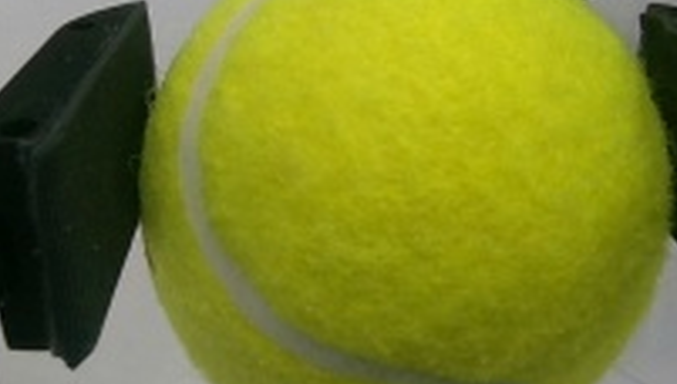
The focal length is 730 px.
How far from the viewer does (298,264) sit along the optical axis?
6.3cm

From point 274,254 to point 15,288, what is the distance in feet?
0.111

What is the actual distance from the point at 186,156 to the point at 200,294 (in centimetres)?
1.3

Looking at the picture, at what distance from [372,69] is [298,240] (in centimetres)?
1.6

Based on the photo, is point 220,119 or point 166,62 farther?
point 166,62

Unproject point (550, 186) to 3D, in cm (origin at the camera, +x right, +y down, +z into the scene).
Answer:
(1.8, -0.1, 6.3)

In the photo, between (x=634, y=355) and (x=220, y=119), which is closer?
(x=220, y=119)

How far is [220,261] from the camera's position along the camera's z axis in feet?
0.217

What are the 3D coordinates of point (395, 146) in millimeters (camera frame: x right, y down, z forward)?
(5, -4, 60)

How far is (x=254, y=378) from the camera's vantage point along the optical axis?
0.233ft

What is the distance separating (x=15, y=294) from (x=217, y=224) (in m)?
0.029

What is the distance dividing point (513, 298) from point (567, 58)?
22mm

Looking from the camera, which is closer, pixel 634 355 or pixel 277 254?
pixel 277 254

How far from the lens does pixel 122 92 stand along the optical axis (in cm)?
9.4

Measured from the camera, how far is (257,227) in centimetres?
6.3

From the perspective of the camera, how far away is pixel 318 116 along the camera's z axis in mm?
61

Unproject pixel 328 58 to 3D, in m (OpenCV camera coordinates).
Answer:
(-0.001, -0.012, 0.063)

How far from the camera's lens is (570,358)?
0.069 metres

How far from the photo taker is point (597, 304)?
6.8 centimetres

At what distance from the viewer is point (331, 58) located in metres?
0.063
